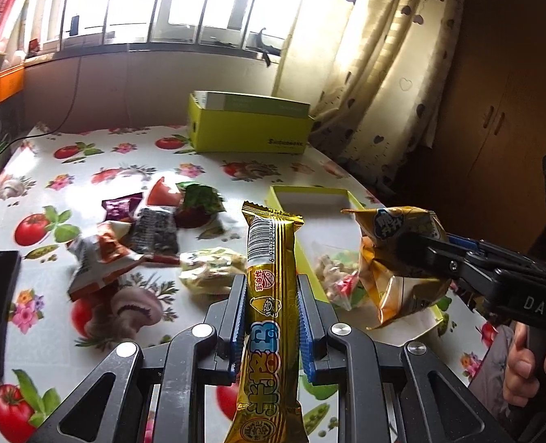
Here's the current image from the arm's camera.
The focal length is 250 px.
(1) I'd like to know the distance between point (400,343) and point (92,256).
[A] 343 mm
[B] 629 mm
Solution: A
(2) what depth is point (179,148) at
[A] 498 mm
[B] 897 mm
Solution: A
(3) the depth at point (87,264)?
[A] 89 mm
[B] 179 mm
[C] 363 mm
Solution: B
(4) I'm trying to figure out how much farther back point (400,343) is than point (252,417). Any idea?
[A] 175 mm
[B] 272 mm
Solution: A
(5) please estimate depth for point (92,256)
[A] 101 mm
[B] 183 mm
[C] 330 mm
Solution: B
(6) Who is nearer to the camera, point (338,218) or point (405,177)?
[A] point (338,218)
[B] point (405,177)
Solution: A
